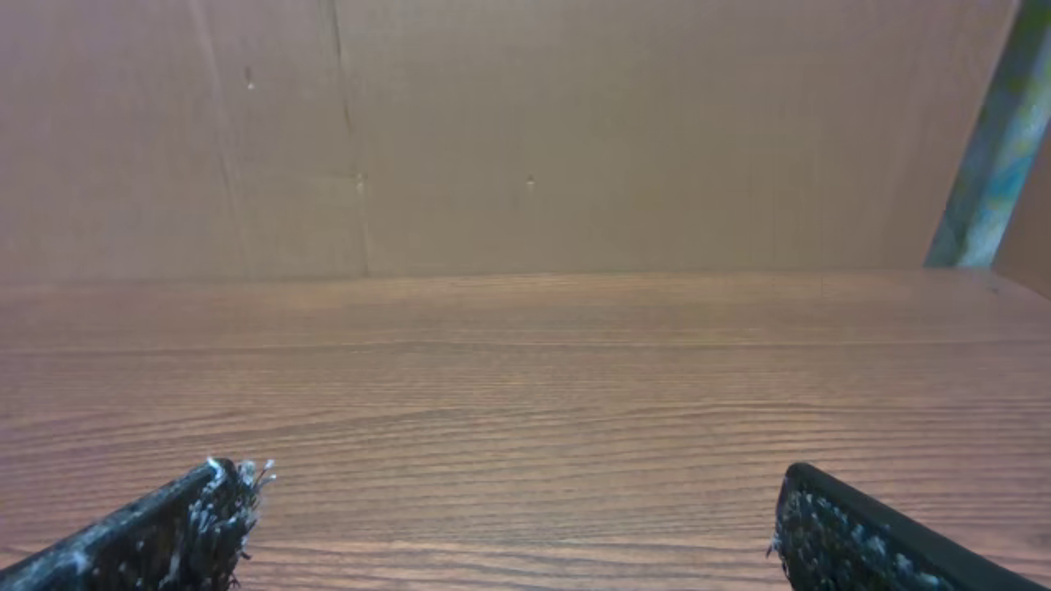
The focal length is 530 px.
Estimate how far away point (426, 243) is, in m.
0.627
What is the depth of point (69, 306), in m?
0.593
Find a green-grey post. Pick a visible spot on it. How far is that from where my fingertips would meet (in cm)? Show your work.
Where the fingertips would meet: pixel (520, 488), depth: about 9.5 cm
Green-grey post: pixel (994, 148), depth: about 57.2 cm
Ahead = object depth - fingertip depth = 57.2 - 9.5 = 47.7 cm
Right of the fingertips: about 51.3 cm
Down from the fingertips: about -19.2 cm
Straight-line distance = sqrt(ahead^2 + right^2 + down^2) = sqrt(47.7^2 + 51.3^2 + (-19.2)^2) = 72.6 cm
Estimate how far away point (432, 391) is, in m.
0.431
